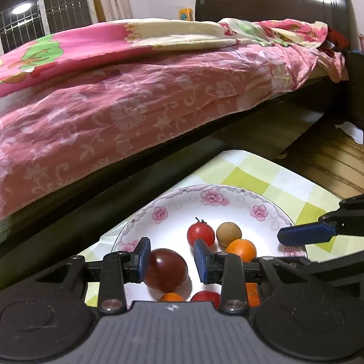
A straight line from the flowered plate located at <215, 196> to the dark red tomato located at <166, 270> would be 4.3 inches long.
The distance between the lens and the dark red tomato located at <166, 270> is 6.1 inches.
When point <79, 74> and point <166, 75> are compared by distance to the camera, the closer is point <79, 74>.
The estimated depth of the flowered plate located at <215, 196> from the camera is 9.2 inches.
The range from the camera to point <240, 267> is 3.5 inches.
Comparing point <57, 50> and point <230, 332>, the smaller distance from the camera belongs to point <230, 332>.
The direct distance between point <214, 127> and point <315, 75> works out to 21.2 inches.
